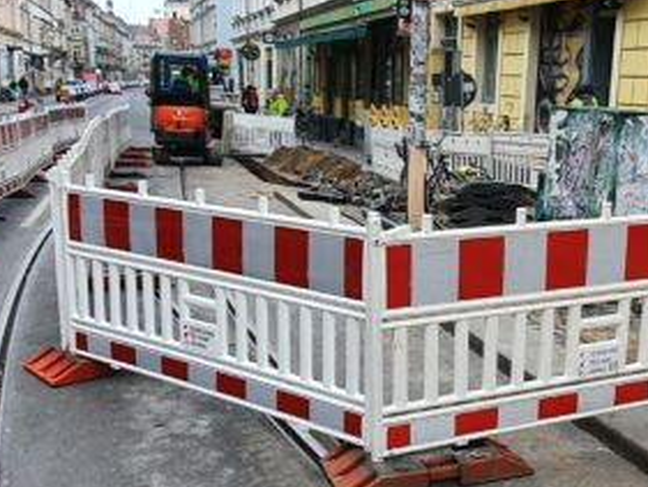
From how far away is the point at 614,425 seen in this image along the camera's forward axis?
14.1 feet

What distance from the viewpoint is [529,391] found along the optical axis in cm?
388

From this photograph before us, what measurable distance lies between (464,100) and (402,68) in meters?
10.5

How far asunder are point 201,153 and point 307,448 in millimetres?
16467

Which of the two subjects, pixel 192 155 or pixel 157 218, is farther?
pixel 192 155

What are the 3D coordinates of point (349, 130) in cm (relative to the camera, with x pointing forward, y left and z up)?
(2698, -81, 363)

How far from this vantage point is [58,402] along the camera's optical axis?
4785 mm

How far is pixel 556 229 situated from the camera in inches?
147

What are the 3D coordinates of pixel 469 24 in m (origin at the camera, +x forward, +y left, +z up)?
(17.05, -2.93, 4.42)

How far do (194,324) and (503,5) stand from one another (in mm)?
11456

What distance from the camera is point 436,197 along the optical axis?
1260 cm

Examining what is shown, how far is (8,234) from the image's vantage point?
1013cm

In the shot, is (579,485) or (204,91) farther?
(204,91)

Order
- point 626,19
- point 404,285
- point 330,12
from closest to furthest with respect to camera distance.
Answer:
point 404,285
point 626,19
point 330,12

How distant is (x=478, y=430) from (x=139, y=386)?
7.32 feet

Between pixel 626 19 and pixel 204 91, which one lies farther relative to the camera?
pixel 204 91

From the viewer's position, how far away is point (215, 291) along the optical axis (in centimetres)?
427

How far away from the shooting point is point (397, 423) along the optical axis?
3.64m

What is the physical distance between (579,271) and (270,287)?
1448mm

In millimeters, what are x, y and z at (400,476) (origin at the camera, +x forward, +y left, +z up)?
(3617, -335, -1030)

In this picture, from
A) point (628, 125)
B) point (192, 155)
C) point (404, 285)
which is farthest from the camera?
point (192, 155)

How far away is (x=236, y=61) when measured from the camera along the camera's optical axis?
60.4 m

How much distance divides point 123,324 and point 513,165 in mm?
8205
